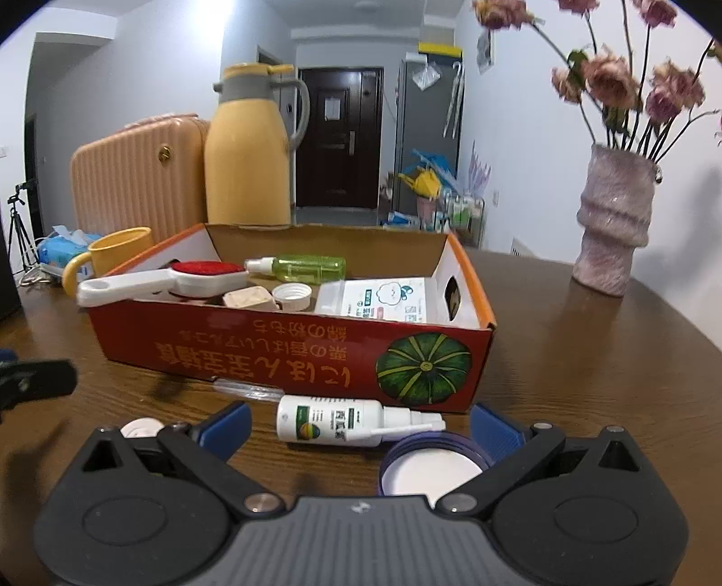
Pixel (605, 325) vs pixel (295, 100): is the first one nearer the camera?
Yes.
If I'm looking through this camera, how far away is pixel (468, 126)? A rough figure will do.
222 centimeters.
How far off is pixel (210, 344) from whoever took this picture? A rough figure will do.
22 centimeters.
